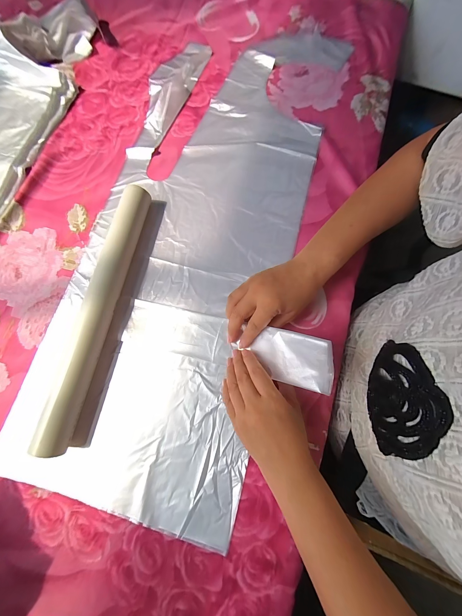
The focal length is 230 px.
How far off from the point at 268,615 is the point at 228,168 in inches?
22.20

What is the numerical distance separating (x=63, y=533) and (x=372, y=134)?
689 mm

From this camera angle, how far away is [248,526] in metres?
0.263

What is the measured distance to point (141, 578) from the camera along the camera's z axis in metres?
0.253

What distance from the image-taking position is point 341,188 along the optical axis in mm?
355

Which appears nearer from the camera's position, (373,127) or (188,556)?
(188,556)

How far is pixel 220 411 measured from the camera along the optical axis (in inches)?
11.57

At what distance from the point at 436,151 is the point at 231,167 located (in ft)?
0.858

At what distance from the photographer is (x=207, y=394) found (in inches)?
11.76

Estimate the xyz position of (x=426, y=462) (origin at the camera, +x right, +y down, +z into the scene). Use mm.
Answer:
(152, 120, 182)

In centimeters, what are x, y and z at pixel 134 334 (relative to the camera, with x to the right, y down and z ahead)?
(-13.3, 3.7, 32.3)

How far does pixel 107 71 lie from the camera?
1.430 feet

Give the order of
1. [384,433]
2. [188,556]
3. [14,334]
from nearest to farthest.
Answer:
[384,433], [188,556], [14,334]

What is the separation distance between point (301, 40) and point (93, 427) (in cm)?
71.5

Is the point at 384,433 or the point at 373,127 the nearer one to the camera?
the point at 384,433

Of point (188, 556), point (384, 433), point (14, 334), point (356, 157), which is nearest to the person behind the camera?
point (384, 433)

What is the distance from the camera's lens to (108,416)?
30.0 cm

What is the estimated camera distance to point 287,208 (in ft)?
1.173

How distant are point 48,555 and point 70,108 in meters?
0.656

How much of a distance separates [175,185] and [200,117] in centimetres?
14.2

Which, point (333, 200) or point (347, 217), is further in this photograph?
point (333, 200)

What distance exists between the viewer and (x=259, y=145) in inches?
15.06

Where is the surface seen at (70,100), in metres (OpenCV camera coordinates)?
(-0.286, -0.370, 0.418)
